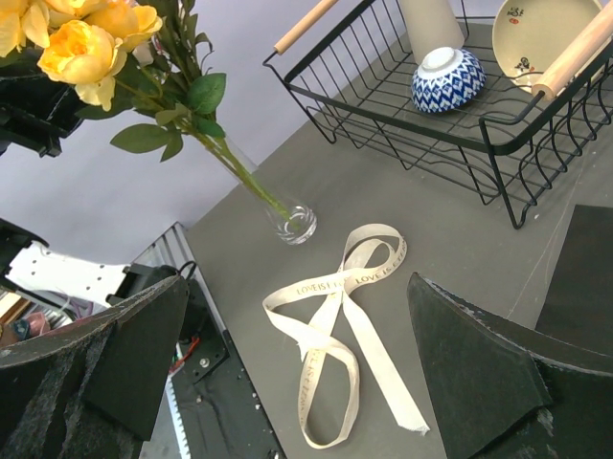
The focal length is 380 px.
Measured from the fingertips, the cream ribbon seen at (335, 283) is 36.9 cm away.
